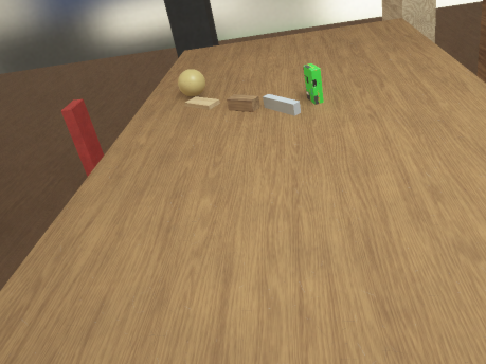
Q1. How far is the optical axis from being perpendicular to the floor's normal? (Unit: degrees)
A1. 31°.

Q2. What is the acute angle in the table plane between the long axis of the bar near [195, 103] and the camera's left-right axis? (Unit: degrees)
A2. 38°.

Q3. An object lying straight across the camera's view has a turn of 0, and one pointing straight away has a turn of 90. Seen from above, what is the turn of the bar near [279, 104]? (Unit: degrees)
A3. 51°.

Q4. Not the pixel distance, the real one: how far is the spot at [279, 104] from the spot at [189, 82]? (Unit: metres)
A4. 0.221 m.

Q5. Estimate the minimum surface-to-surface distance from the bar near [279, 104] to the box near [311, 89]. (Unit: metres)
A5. 0.038 m.

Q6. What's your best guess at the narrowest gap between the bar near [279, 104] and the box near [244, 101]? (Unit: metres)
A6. 0.009 m.

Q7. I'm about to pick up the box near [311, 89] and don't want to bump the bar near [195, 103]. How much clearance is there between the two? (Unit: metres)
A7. 0.173 m.

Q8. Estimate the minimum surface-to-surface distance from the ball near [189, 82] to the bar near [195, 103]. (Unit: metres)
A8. 0.010 m.

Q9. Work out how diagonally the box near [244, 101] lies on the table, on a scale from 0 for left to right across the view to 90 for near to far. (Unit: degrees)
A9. 33°.

